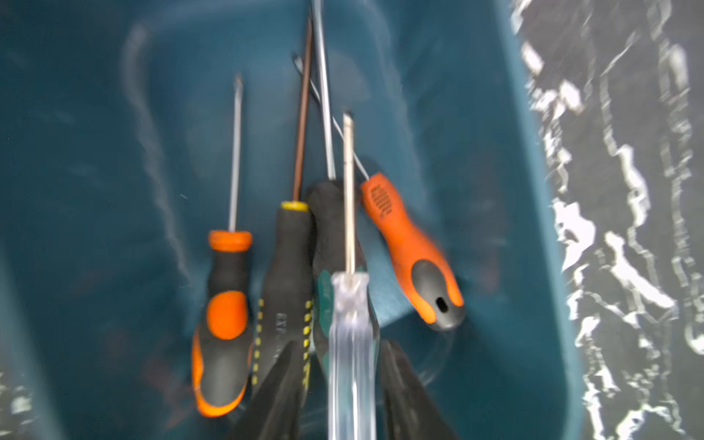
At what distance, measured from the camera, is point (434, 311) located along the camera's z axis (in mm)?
121

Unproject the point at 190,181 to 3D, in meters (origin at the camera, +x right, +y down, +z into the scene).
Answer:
(-0.079, -0.016, 0.127)

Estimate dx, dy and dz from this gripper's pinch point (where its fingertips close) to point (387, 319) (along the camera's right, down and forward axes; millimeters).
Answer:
(25, 7, 49)

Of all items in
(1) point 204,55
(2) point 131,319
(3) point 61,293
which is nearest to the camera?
(3) point 61,293

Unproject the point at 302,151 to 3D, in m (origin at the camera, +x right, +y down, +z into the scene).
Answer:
(-0.022, -0.032, 0.130)

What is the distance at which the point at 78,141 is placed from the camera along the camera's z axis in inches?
3.73

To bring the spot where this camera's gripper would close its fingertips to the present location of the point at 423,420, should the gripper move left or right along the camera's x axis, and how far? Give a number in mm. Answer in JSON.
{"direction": "right", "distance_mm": 20}

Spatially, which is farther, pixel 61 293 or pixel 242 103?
pixel 242 103

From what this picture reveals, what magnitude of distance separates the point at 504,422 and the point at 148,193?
0.194m

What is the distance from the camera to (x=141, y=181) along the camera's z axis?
0.388 feet

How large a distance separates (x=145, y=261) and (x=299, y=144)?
0.289ft

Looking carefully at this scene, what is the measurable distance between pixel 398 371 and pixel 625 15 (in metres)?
0.249

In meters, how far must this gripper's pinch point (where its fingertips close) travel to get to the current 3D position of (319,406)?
0.068

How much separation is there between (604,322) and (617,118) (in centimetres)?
12.8

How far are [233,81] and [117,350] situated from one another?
12.0 cm

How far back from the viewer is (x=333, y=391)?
0.081 meters

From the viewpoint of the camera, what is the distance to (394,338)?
0.145 metres

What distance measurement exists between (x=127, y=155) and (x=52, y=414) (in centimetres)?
9.2

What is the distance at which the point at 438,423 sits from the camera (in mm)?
61

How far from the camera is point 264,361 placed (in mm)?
112

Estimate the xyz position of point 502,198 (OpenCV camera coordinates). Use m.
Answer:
(0.062, -0.006, 0.096)

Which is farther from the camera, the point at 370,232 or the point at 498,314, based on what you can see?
the point at 370,232

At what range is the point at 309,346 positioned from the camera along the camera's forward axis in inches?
4.60

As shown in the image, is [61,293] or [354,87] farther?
[354,87]

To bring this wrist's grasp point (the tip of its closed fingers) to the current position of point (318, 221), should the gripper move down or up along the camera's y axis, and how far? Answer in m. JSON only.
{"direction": "up", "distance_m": 0.048}

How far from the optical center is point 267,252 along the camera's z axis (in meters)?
0.133

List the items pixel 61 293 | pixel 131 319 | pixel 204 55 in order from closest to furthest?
pixel 61 293
pixel 131 319
pixel 204 55
